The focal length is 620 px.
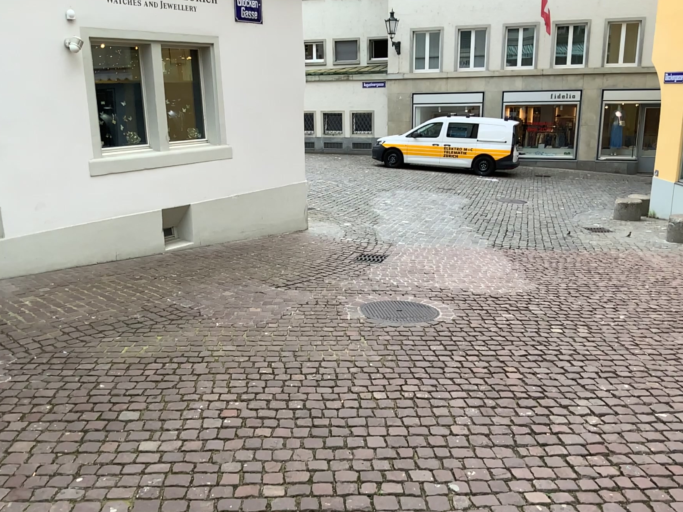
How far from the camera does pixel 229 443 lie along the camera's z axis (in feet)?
10.2

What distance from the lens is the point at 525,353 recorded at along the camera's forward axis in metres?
4.47

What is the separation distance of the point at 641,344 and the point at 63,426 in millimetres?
3967

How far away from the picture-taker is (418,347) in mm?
4571

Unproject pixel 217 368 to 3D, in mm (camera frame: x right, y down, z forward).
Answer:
(-821, 744, 4099)

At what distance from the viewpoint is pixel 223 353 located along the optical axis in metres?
4.38

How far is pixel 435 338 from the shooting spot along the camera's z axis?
4771 mm

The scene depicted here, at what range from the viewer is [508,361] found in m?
4.30

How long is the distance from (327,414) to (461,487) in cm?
93

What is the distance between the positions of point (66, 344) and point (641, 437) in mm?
3777

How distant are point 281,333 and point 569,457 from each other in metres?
2.45

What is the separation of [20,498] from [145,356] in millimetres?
1734

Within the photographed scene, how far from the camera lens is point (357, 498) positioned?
2.65 m

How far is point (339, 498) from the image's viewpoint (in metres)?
2.64

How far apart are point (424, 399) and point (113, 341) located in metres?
2.37

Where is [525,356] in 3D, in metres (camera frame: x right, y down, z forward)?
(1.31, 0.72, 4.41)

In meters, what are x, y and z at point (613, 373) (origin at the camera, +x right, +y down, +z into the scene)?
(1.78, 0.78, 4.09)

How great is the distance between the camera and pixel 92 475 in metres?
2.77
